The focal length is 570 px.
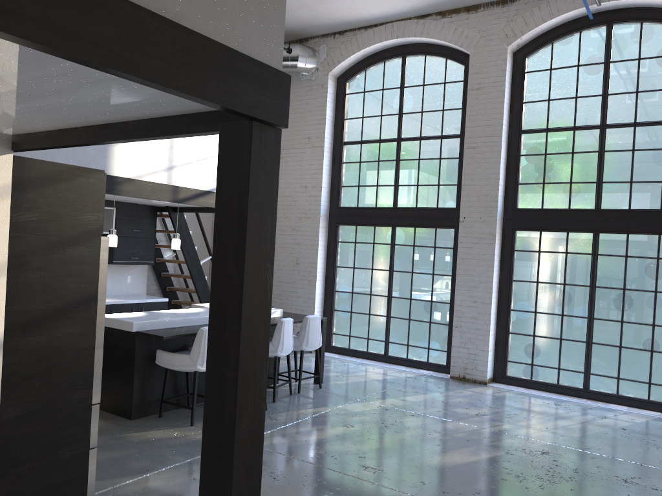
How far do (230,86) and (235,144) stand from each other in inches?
8.8

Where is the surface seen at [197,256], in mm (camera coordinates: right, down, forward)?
(-2155, -2, 9252)

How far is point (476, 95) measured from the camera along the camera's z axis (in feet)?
27.0

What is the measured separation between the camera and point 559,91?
25.9ft

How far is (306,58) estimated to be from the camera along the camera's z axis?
31.5 ft

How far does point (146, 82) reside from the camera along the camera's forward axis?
1.59 metres

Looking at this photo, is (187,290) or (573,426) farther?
(187,290)

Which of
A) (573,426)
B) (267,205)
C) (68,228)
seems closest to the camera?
(267,205)

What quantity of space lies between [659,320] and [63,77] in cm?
739

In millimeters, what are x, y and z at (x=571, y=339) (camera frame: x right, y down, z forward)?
(3244, 1116, 7743)

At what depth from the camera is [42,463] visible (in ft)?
11.2

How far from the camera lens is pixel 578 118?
25.4 feet

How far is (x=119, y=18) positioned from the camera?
1.49 meters

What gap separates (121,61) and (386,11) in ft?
26.1

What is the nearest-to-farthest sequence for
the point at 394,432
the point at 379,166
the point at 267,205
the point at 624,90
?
1. the point at 267,205
2. the point at 394,432
3. the point at 624,90
4. the point at 379,166

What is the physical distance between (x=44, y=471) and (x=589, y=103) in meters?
7.48

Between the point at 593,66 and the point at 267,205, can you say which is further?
the point at 593,66

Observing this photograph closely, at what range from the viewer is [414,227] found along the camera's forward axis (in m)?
9.02

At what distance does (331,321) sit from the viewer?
9.84 metres

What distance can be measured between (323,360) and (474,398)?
6.49 feet

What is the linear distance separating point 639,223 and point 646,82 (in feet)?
5.92

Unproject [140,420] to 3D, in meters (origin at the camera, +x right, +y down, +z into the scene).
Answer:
(-1.85, 1.59, 5.58)

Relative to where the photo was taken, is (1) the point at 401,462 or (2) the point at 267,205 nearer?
(2) the point at 267,205
